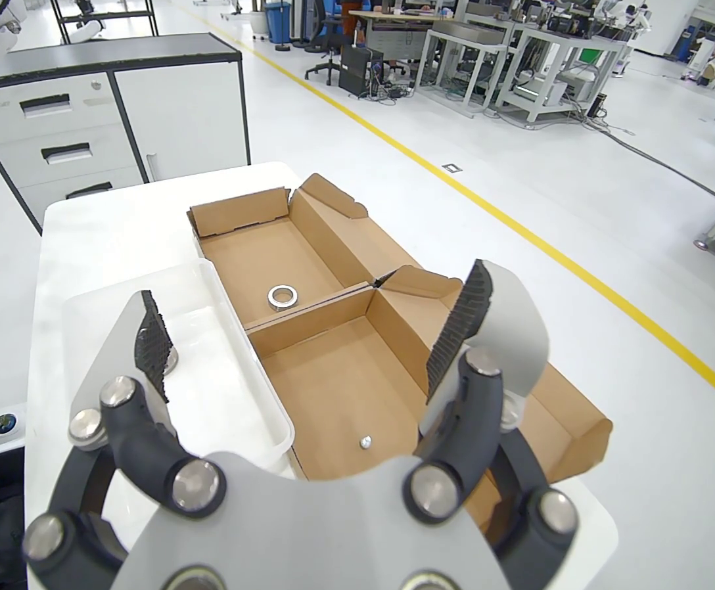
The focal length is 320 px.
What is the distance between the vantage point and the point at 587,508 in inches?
16.61

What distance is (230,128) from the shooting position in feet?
3.286

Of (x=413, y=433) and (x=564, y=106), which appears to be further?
(x=564, y=106)

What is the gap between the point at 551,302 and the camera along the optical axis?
5.382ft

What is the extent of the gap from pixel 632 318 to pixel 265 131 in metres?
2.765

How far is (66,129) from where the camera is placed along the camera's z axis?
0.777m

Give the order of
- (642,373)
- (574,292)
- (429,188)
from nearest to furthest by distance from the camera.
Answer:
(642,373)
(574,292)
(429,188)

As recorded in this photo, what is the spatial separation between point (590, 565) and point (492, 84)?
4.133 m

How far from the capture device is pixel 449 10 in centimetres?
357.0

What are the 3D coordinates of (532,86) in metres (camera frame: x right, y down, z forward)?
(1.822, -2.166, 3.252)

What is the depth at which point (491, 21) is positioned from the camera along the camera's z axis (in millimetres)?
3219

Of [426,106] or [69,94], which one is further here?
[426,106]

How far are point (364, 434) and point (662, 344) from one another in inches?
70.79

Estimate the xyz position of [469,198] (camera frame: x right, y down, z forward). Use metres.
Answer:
(0.738, -0.652, 2.173)

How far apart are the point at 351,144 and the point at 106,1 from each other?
4378 mm

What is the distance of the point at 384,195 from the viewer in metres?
2.072

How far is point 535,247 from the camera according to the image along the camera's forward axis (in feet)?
6.257

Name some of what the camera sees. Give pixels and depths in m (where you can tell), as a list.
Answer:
- grey cabinet (110, 107): 0.797 m
- small silver ring (284, 297)
